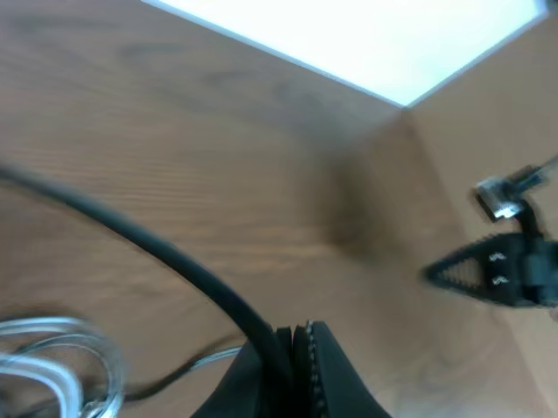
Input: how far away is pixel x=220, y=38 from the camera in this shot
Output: Approx. 20.7 in.
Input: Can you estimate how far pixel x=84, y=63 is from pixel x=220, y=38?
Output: Approx. 8.9 in.
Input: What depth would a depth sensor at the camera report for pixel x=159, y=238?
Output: Approx. 12.8 in.
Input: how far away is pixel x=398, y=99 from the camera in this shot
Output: Approx. 36.8 in.
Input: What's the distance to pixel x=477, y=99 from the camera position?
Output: Approx. 34.9 in.
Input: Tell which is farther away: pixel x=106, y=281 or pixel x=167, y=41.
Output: Pixel x=167, y=41.
